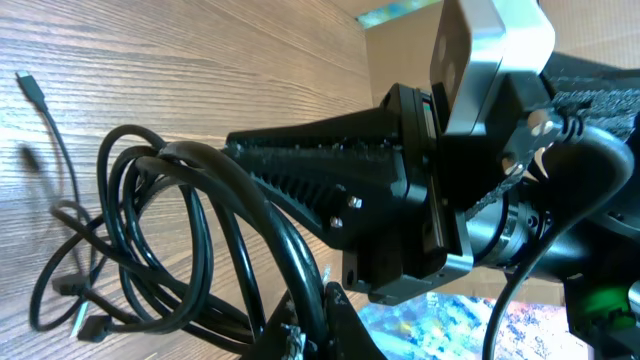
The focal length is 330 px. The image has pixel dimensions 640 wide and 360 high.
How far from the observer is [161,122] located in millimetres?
434

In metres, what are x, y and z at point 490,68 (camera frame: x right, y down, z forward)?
(0.050, -0.033, 0.096)

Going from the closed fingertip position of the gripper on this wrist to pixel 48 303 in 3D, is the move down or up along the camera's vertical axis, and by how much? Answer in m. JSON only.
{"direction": "down", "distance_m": 0.089}

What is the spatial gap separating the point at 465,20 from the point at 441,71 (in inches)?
0.96

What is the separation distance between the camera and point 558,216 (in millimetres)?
160

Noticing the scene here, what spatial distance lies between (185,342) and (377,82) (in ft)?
2.75

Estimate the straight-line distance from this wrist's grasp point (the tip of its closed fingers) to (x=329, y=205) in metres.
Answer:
0.06

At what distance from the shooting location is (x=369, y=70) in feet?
3.29

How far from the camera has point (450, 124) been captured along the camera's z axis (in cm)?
11.5

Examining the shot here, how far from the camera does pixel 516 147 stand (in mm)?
106

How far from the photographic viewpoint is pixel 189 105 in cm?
47.2

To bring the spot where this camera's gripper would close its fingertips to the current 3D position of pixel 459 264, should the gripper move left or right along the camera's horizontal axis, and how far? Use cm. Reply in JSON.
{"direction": "right", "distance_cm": 5.4}

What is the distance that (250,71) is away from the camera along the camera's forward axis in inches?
22.88

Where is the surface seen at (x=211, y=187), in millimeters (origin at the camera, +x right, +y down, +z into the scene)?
(-31, 2, 91)

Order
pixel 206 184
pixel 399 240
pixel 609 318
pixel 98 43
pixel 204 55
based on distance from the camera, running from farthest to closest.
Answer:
1. pixel 204 55
2. pixel 98 43
3. pixel 609 318
4. pixel 399 240
5. pixel 206 184

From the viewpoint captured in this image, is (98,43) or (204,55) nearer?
(98,43)

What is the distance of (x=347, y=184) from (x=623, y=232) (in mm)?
140

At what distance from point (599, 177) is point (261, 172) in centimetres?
14.7

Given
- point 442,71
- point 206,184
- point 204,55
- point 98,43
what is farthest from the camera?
point 204,55

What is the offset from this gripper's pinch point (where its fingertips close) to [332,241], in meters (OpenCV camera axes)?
(0.007, -0.002, 0.073)

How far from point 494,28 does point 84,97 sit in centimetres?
41.6

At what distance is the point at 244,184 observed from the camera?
0.09 m

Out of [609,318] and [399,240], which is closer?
[399,240]

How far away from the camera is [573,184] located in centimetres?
15.1

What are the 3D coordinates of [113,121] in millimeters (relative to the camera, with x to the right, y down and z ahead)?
(-247, -70, 384)

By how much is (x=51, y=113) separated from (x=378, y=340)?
1.05 meters
